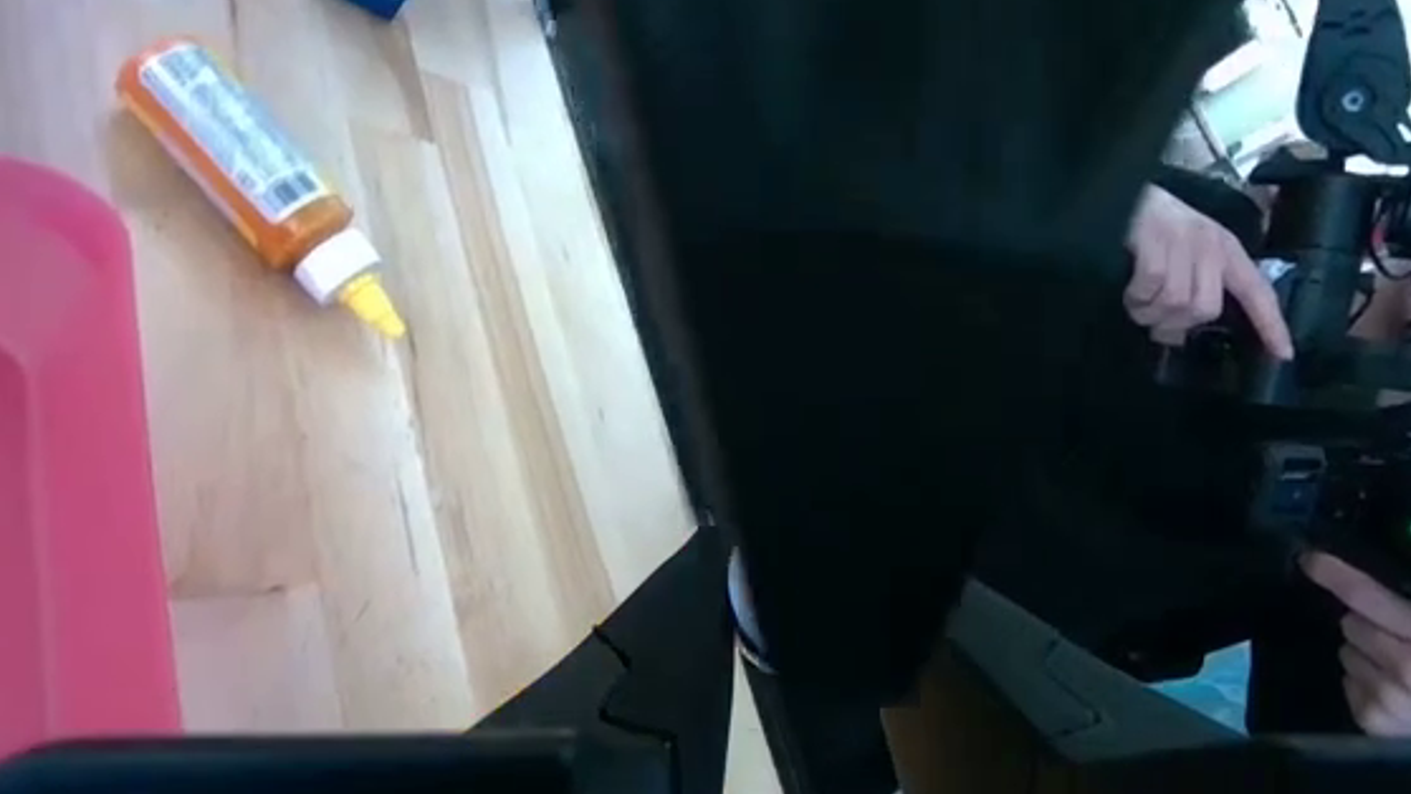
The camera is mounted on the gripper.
[request] What depth does the camera see the bottle at? In centimeters, please.
[reply] about 27.2 cm
[request] For a two-finger grasp, how wide is the bottle? In centimeters, please.
[reply] about 3.3 cm
